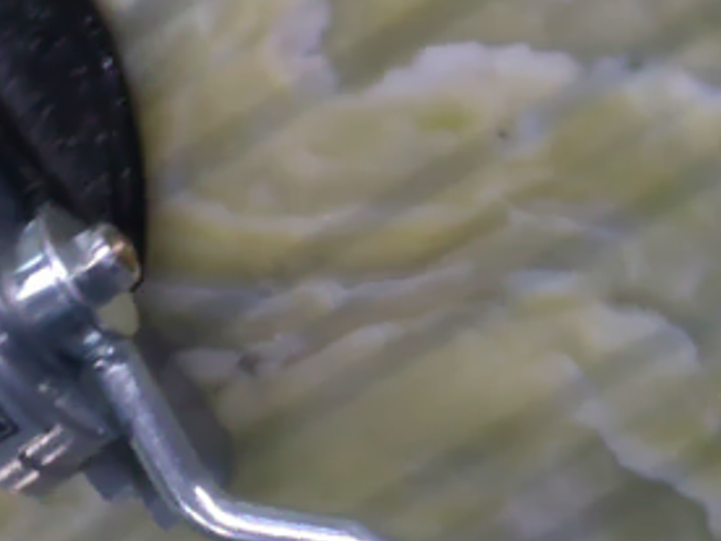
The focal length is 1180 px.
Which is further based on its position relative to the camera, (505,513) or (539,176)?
(505,513)

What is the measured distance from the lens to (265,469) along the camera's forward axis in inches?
13.59

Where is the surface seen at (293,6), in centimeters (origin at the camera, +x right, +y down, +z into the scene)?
(-1.7, -6.9, 30.7)

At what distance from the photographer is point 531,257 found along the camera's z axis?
0.334 metres

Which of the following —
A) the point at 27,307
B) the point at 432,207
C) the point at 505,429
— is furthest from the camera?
the point at 505,429

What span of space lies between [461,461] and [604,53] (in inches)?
4.91

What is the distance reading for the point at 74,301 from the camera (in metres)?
0.253

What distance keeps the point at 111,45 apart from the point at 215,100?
34 mm

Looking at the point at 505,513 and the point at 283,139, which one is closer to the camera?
the point at 283,139

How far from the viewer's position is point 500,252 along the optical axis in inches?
13.11

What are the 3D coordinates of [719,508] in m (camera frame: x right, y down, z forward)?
(0.110, 0.073, 0.364)

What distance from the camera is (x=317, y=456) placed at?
13.61 inches

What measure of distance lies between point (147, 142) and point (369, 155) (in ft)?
0.196

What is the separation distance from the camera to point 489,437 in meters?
0.350

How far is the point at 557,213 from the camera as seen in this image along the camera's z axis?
331 millimetres

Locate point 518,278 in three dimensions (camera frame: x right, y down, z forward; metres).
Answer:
(0.045, 0.002, 0.336)

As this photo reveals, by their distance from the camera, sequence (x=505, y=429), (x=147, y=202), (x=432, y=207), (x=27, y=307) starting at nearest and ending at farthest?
1. (x=27, y=307)
2. (x=147, y=202)
3. (x=432, y=207)
4. (x=505, y=429)

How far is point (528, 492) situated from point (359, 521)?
5.2 centimetres

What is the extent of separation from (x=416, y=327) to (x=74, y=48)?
0.122 metres

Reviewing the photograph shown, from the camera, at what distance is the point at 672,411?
13.89 inches

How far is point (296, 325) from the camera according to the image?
0.333 metres

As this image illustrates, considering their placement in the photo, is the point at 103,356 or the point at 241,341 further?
the point at 241,341

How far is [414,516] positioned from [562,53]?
14.2 cm
